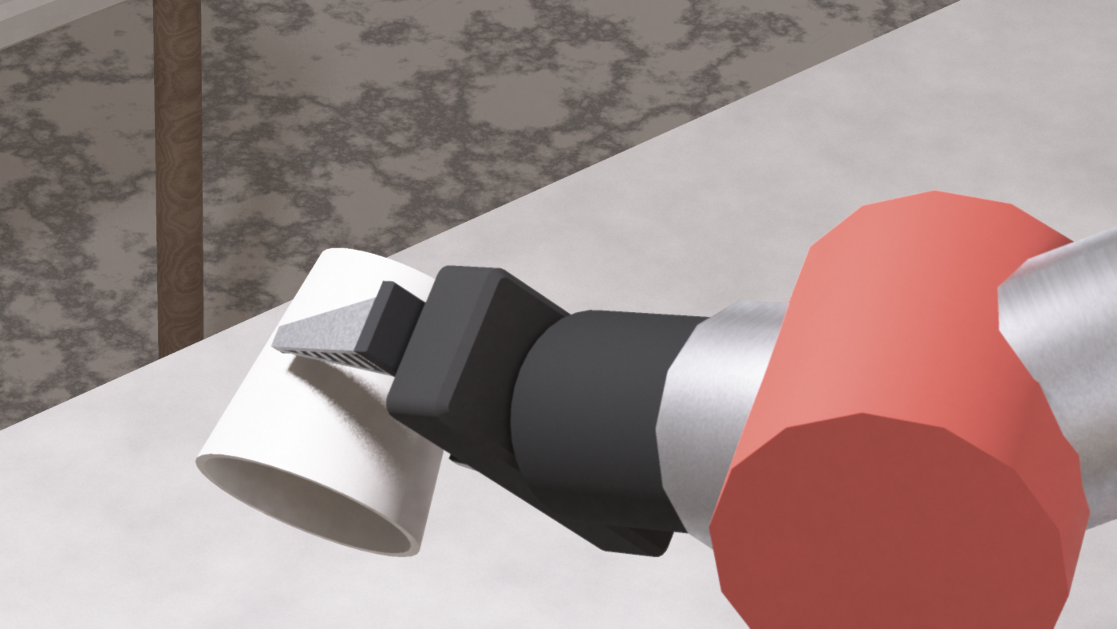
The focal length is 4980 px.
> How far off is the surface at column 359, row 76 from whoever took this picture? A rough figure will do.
That's 12 feet.
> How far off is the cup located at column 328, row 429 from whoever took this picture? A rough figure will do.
That's 5 feet.
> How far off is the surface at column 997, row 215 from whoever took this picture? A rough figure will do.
That's 5 feet.
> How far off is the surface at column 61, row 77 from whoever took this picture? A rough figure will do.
That's 12 feet.
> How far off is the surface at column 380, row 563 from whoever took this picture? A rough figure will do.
That's 7 feet.
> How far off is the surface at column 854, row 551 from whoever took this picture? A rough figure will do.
That's 4 feet.
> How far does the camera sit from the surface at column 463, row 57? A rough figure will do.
Roughly 12 feet from the viewpoint.
